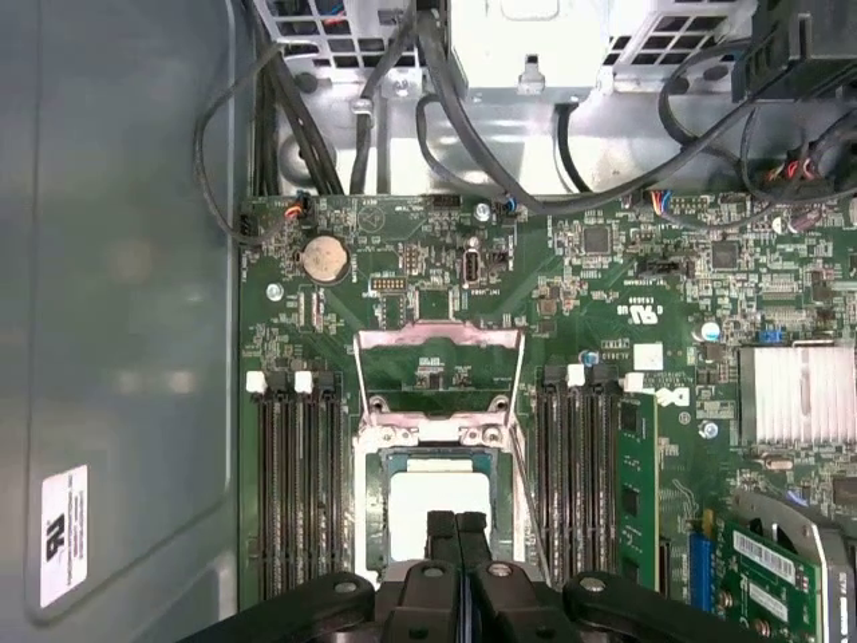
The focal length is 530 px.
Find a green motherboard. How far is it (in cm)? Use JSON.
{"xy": [608, 322], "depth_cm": 23.9}
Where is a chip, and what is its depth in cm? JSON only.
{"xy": [596, 237], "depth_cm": 24.1}
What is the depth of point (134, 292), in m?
0.159
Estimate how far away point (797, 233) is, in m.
0.239
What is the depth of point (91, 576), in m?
0.140
